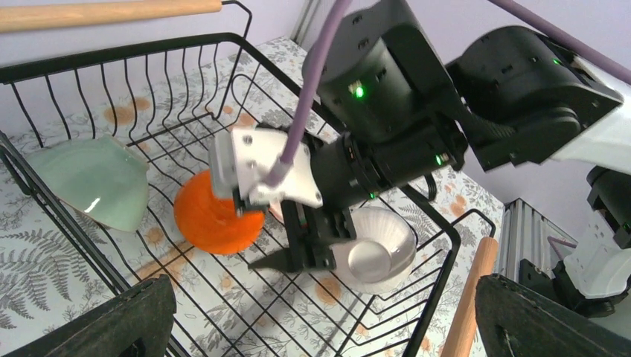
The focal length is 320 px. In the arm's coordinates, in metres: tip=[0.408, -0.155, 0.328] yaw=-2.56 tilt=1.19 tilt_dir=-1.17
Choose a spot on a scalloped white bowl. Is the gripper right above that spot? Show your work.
Scalloped white bowl: at (375, 249)
Spot straight below the gripper: below the image
Gap right in the image ≈ 0.165 m
Gap up in the image ≈ 0.156 m
Image right, in the arm's axes = (cos(yaw), sin(yaw)) = (cos(-2.56), sin(-2.56)) = (-0.836, -0.549)
Image up, in the arm's axes = (-sin(yaw), cos(yaw)) = (0.549, -0.836)
Move = gap right × image right + gap up × image up = 0.165 × (-0.836, -0.549) + 0.156 × (0.549, -0.836) = (-0.052, -0.221) m
Target = tip + move = (0.408, -0.155) + (-0.052, -0.221) = (0.356, -0.376) m
Length of the move = √((-0.052)² + (-0.221)²) = 0.227 m
Lined up (within 0.02 m)? 0.227 ≥ 0.02, so no
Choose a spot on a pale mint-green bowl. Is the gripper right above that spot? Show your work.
Pale mint-green bowl: at (93, 182)
Spot straight below the gripper: below the image
Gap right in the image ≈ -0.142 m
Gap up in the image ≈ 0.154 m
Image right, in the arm's axes = (cos(yaw), sin(yaw)) = (cos(-2.56), sin(-2.56)) = (-0.836, -0.549)
Image up, in the arm's axes = (-sin(yaw), cos(yaw)) = (0.549, -0.836)
Move = gap right × image right + gap up × image up = -0.142 × (-0.836, -0.549) + 0.154 × (0.549, -0.836) = (0.203, -0.051) m
Target = tip + move = (0.408, -0.155) + (0.203, -0.051) = (0.611, -0.206) m
Length of the move = √(0.203² + (-0.051)²) = 0.209 m
Lined up (within 0.02 m)? 0.209 ≥ 0.02, so no
